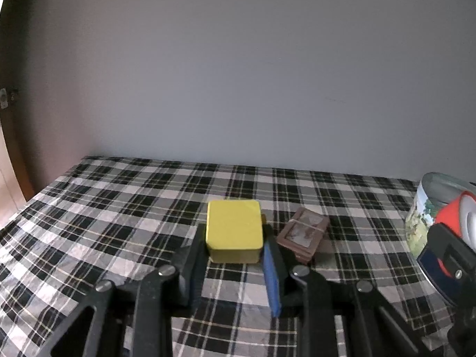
Let me know the depth of the yellow rounded block located at (234, 230). (Unit: millimetres) Reply in plain English.
Answer: The estimated depth of the yellow rounded block located at (234, 230) from the camera is 106mm.
Give me the width of the yellow rounded block located at (234, 230), please. (Unit: millimetres) Reply in plain English.
Answer: To fit around the yellow rounded block located at (234, 230), the fingers should spread 30mm.
